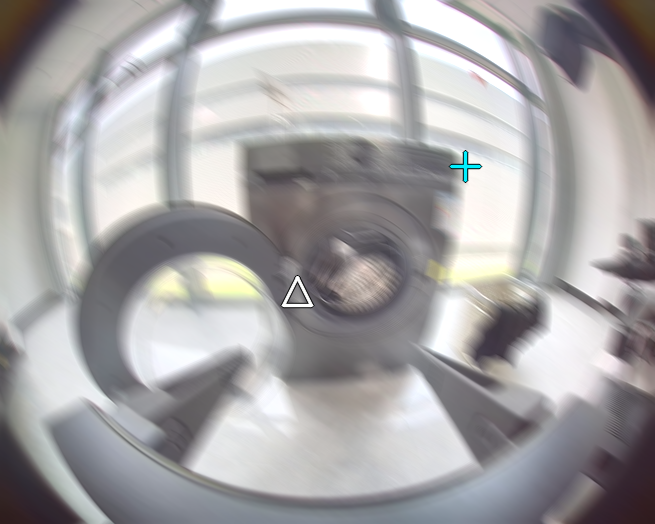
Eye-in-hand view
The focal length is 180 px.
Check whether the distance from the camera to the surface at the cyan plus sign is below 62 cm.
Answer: No.
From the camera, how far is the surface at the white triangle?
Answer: Estimated at 48.4 cm.
